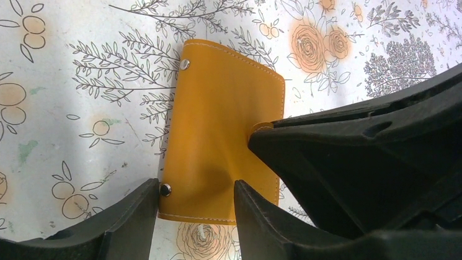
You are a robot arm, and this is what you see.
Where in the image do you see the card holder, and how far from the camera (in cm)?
(218,118), 15.9 centimetres
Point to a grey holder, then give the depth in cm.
Can't see any grey holder.
